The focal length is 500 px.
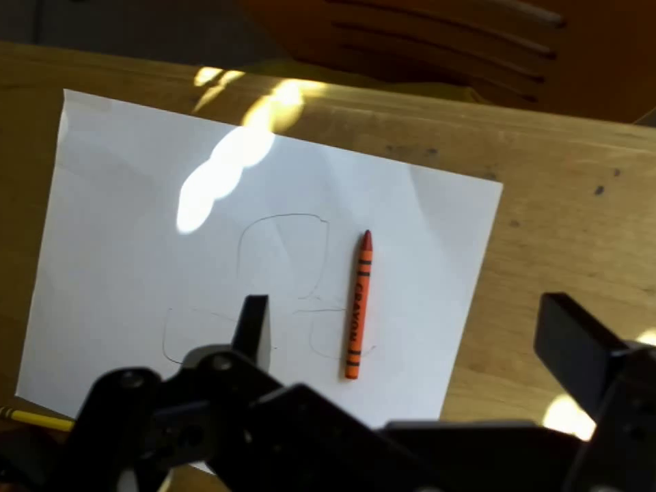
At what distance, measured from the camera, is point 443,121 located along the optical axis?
0.921 ft

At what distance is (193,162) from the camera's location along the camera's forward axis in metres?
0.312

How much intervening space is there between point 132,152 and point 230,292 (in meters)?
0.111

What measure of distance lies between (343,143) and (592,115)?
0.982 ft

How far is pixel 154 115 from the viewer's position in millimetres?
317

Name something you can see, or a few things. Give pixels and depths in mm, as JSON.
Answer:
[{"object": "paper", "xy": [281, 266], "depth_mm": 302}]

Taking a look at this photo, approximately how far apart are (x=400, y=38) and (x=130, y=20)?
928 millimetres

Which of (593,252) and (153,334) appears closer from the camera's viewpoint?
(593,252)

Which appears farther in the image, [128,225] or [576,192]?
[128,225]

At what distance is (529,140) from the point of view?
10.70 inches

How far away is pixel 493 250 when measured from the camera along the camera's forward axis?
277 mm

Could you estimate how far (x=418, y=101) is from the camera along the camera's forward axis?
0.936 ft

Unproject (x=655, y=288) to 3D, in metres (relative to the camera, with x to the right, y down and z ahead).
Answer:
(0.168, 0.022, 0.263)

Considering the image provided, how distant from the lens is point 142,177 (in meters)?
0.320

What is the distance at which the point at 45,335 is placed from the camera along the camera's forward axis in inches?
13.34

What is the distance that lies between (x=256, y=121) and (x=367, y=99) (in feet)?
0.222

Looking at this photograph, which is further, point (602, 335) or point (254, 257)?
point (254, 257)

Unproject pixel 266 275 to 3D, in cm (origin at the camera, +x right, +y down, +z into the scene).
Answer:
(-3.7, 1.8, 30.4)
